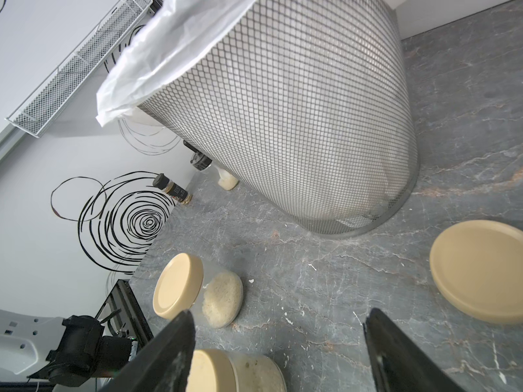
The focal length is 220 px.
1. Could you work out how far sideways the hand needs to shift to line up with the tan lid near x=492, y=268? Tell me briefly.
Maybe 0.184 m to the right.
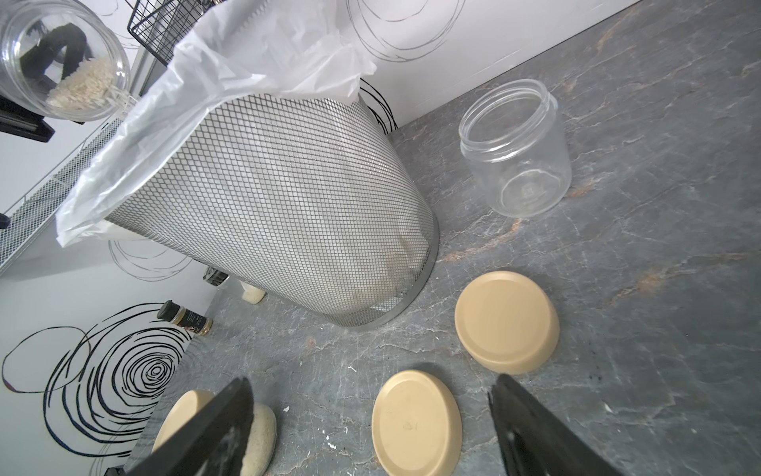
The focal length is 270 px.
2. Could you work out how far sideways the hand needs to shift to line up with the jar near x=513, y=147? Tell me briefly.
Maybe 0.117 m to the right.
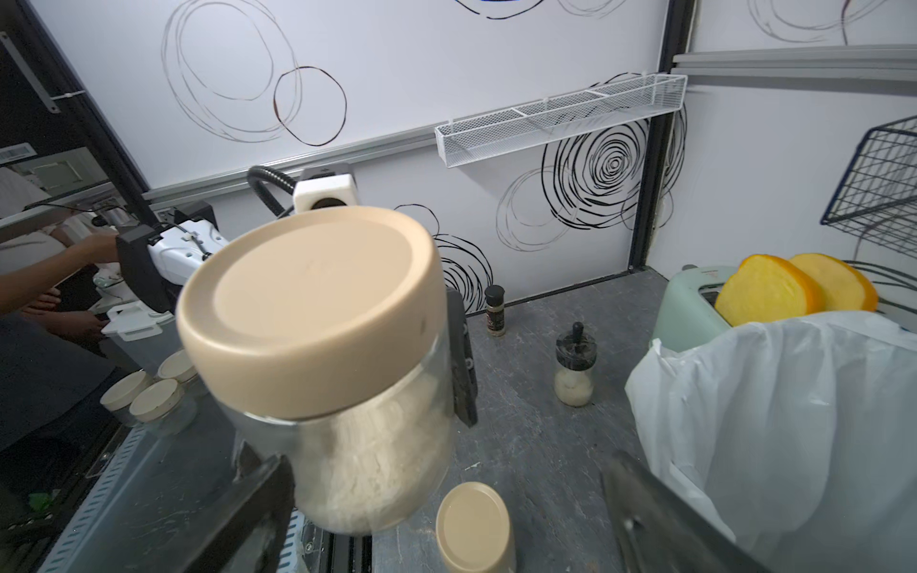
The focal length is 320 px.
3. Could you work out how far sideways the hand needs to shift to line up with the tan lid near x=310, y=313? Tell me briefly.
Maybe 0.037 m to the left.
